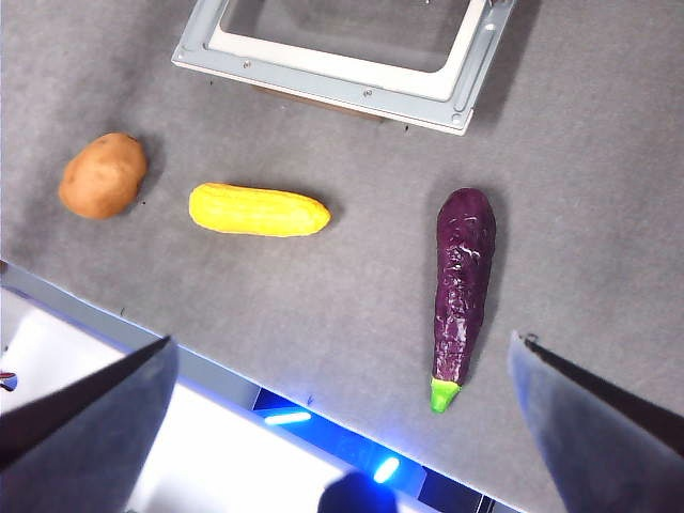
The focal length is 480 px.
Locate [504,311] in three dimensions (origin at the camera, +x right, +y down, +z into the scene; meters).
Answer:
(0.119, 0.043, 0.371)

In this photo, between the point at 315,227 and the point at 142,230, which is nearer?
the point at 315,227

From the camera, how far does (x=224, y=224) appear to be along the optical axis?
0.423 metres

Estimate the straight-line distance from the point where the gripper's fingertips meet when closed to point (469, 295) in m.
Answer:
0.228

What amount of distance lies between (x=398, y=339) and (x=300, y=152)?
19.4cm

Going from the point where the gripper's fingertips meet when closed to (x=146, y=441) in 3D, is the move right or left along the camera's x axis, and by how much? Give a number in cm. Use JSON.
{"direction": "left", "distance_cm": 3.9}

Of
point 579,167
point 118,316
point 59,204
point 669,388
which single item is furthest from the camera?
point 59,204

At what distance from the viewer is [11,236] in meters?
0.554

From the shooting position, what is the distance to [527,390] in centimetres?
10.4

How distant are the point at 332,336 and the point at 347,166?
5.96 inches

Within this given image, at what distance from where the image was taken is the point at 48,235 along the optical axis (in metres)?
0.534

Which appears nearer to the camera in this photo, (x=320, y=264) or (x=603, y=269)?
(x=603, y=269)

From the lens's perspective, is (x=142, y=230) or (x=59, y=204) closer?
(x=142, y=230)

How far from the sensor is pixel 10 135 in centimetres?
57.9

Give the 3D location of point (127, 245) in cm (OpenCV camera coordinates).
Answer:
(-22.9, -1.0, 49.7)

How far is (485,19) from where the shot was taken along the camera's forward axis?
14.57 inches

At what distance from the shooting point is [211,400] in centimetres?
44.5

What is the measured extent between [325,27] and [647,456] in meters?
0.470

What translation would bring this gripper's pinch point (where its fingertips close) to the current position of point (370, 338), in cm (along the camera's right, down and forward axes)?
(1.7, 4.4, 26.9)

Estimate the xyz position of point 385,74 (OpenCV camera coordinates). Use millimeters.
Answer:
(27, -144, 384)

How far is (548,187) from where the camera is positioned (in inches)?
14.70

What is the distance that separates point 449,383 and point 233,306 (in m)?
0.210

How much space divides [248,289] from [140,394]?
36.2cm

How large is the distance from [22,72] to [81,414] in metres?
0.680

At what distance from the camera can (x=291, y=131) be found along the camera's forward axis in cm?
45.6

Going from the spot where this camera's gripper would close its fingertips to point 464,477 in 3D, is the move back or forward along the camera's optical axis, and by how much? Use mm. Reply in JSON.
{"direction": "back", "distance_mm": 77}

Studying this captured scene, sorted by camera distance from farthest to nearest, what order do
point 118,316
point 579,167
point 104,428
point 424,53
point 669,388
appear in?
point 118,316 > point 424,53 > point 579,167 > point 669,388 > point 104,428
